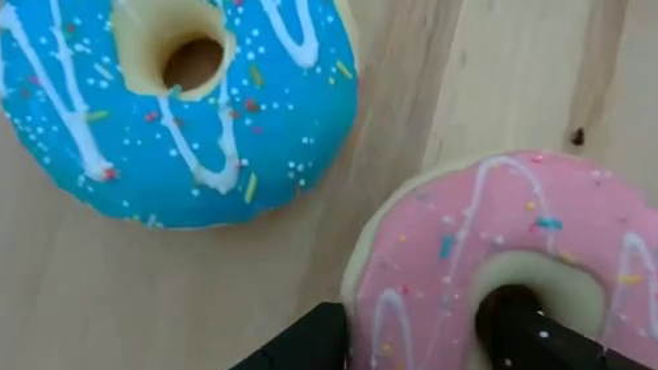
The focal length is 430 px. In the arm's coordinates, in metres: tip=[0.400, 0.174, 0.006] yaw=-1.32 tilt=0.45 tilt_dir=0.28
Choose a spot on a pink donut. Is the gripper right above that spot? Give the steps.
Pink donut: pixel (531, 290)
Spot straight below the gripper: (418, 311)
Offset right in the image ~ 0.025 m
Offset up in the image ~ 0.006 m
Image right, in the arm's axes = (cos(yaw), sin(yaw)) = (cos(-1.32), sin(-1.32)) = (0.248, -0.969)
Image up, in the arm's axes = (-sin(yaw), cos(yaw)) = (0.969, 0.248)
Move = offset right * image right + offset up * image up = 0.025 * (0.248, -0.969) + 0.006 * (0.969, 0.248) = (0.012, -0.023) m
New position = tip + move = (0.400, 0.174) + (0.012, -0.023) = (0.412, 0.151) m
Distance to move = sqrt(0.012**2 + (-0.023)**2) = 0.026 m
Lined up (within 0.02 m)? 0.026 >= 0.02, so no
